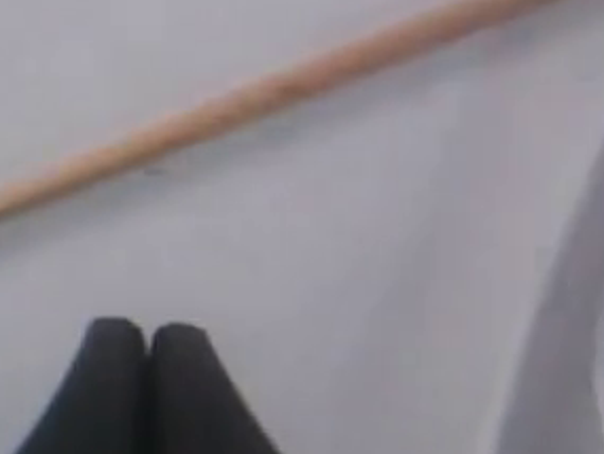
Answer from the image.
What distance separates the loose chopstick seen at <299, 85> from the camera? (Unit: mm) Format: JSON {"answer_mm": 233}
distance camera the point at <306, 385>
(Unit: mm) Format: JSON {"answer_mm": 244}
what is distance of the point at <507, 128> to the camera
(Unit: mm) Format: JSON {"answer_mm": 243}
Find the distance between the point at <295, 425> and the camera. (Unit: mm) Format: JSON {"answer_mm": 245}
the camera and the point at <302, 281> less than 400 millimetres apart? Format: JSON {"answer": true}
